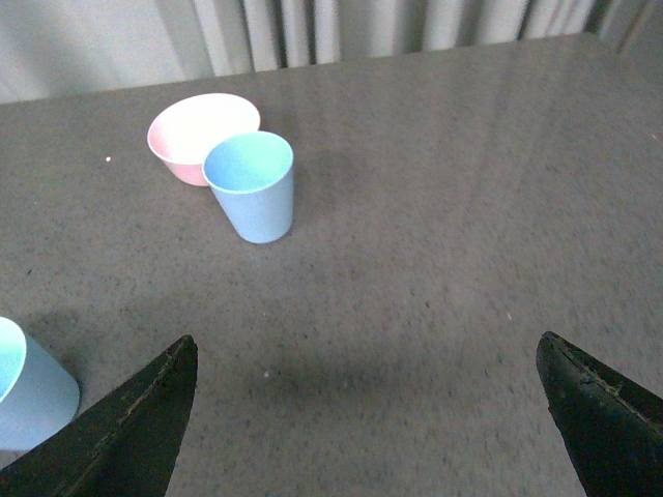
The lateral offset of the pink bowl at pixel (197, 123) from the gripper fingertips is 16.5cm to the left.
